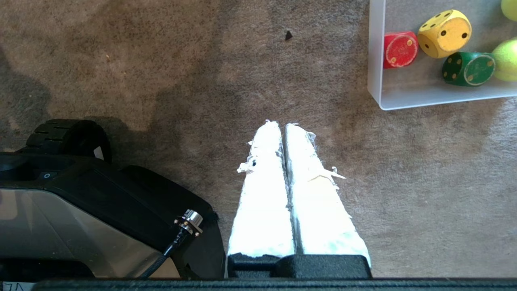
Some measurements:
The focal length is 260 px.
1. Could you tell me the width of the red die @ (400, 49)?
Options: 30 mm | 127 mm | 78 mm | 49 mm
49 mm
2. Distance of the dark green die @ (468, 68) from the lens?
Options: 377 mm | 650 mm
377 mm
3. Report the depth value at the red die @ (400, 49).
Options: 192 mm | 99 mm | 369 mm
369 mm
